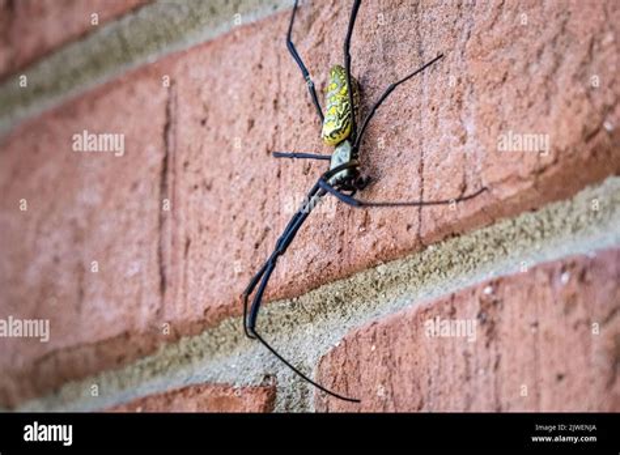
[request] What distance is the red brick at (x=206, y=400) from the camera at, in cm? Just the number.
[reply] 31.5
